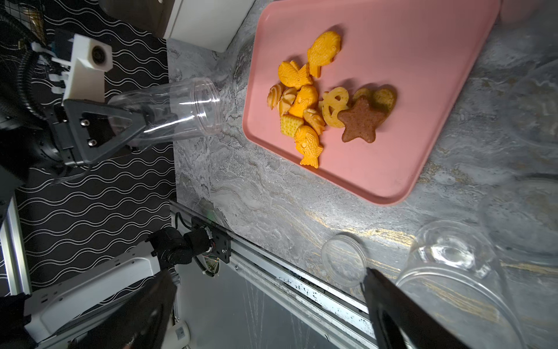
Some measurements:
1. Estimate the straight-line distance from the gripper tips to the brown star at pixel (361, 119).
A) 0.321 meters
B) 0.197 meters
B)
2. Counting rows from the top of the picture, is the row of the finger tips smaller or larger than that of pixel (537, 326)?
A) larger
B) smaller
B)
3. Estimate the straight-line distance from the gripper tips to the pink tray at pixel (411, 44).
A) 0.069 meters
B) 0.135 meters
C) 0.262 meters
C)
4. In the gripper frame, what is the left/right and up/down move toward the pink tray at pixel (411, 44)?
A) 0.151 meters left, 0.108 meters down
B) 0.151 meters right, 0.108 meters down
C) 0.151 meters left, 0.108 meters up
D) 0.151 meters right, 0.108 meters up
D)
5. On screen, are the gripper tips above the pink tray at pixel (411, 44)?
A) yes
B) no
B)
